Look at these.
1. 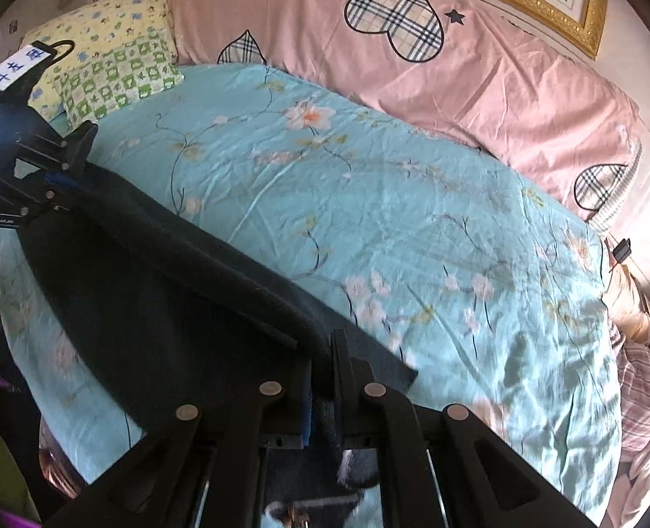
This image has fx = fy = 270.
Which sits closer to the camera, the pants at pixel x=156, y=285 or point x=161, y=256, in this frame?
point x=161, y=256
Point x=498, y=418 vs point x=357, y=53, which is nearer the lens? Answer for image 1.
point x=498, y=418
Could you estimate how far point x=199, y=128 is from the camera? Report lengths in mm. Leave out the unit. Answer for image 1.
406
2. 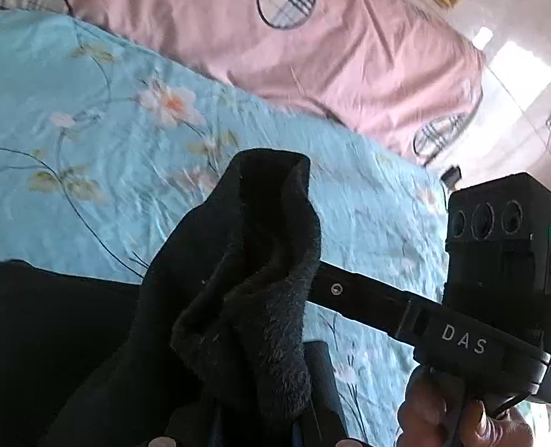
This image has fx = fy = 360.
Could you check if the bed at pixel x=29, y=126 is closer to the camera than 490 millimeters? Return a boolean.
true
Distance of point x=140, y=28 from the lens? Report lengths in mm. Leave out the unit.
499
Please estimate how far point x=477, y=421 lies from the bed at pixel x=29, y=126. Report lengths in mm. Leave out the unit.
468
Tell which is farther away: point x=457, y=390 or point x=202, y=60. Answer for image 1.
point x=202, y=60
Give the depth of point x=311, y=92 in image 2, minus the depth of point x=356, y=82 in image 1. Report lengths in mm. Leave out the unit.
188
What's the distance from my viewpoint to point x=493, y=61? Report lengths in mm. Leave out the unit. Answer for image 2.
932
